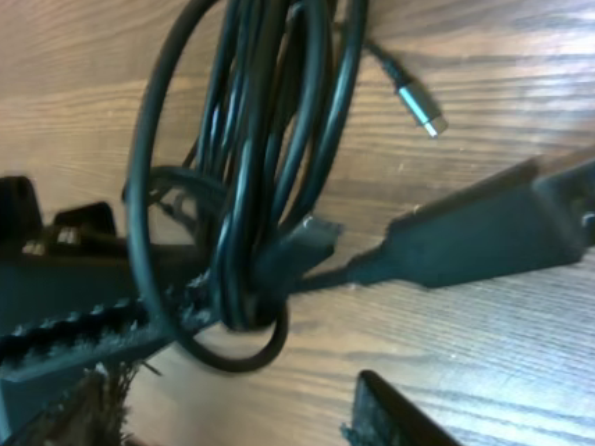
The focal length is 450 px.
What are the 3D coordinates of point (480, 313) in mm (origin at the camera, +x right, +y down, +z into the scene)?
(90, 45, 235)

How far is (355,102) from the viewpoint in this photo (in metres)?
0.250

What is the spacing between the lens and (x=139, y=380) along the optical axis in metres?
0.433

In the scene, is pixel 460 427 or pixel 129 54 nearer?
pixel 460 427

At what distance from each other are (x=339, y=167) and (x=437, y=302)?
90 millimetres

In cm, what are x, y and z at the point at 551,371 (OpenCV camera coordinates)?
(11.7, 6.9, 22.2)

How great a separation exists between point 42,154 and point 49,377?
42.7 centimetres

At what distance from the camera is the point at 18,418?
105mm

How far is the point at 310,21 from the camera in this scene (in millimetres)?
91

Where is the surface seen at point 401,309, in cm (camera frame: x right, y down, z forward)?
(5.7, 4.8, 25.9)

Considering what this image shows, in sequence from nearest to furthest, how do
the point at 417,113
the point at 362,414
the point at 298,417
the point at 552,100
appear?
1. the point at 362,414
2. the point at 552,100
3. the point at 417,113
4. the point at 298,417

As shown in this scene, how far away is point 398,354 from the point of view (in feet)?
0.870

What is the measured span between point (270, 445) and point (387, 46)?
11.28 inches

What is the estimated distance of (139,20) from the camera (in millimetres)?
334

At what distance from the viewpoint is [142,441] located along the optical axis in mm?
452

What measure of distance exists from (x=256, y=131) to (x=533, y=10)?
0.539ft

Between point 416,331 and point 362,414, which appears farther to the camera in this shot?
point 416,331

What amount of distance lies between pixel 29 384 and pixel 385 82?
208mm

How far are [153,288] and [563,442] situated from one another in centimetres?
21.5

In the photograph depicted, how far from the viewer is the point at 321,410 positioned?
12.00 inches

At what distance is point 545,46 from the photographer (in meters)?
0.199

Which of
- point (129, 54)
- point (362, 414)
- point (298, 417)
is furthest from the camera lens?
point (129, 54)

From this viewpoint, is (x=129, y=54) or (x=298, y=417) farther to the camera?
(x=129, y=54)
